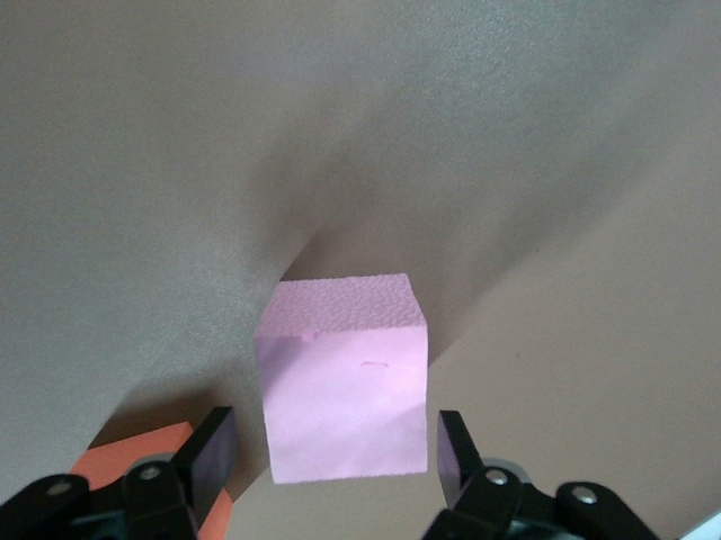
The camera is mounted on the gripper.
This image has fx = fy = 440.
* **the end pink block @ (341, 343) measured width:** 6 centimetres
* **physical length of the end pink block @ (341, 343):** 8 centimetres
